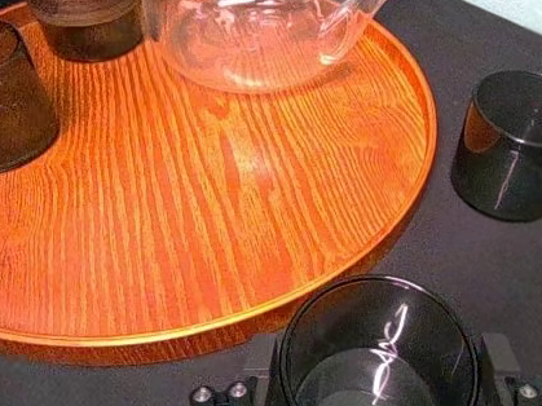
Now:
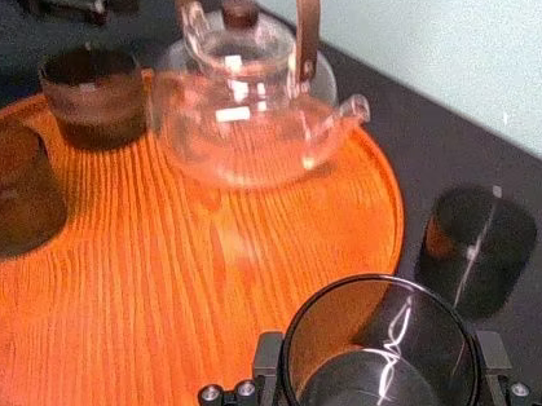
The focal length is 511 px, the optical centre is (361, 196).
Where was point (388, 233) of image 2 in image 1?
[418, 135]
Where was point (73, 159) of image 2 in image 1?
[62, 70]
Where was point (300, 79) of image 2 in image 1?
out of view
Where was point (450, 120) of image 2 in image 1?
[479, 19]
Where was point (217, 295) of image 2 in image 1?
[232, 204]
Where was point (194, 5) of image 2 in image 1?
out of view
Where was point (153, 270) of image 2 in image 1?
[158, 181]
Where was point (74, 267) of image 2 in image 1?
[71, 179]
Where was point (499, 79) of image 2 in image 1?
out of view
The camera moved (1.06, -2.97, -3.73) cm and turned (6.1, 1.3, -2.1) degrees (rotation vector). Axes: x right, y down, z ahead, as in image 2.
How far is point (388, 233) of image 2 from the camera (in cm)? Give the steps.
In image 1: (418, 135)
Lens distortion: small
With the camera's turn undone = (418, 135) rotated by (-6.1, -1.3, 2.1) degrees = (407, 192)
Disparity in y = 192 − 233 = -41 px
Pixels from centre = 192 − 196 = -4 px
Depth = (focal length × move down − pixels from centre × move ahead) / disparity = (511 × (-2.97) − (-4) × (-3.73)) / (-41) = (-1517.67 − 14.92) / (-41) = -1532.59 / (-41) = 37.4 cm
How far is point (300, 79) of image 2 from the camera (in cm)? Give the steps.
In image 1: out of view, so can't triangulate
Depth ≈ 33.7 cm
